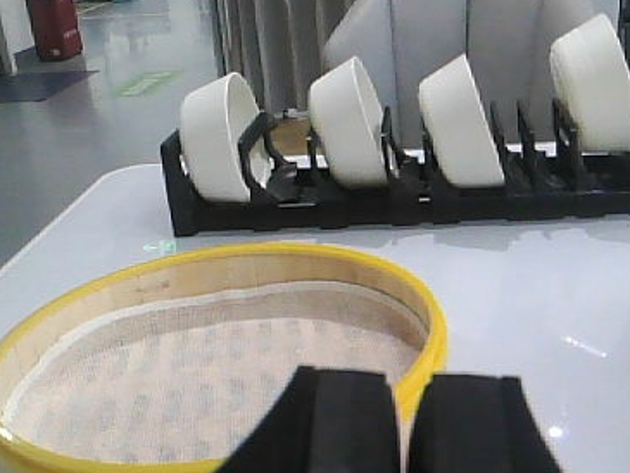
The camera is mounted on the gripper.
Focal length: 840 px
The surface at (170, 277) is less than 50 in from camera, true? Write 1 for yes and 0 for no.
1

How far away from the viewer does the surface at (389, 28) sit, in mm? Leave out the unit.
1447

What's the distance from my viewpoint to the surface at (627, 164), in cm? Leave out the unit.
67.4

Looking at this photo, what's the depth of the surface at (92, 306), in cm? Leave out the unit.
49.2

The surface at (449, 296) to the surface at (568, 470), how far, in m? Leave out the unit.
0.200

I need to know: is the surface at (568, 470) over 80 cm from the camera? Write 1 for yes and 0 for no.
0

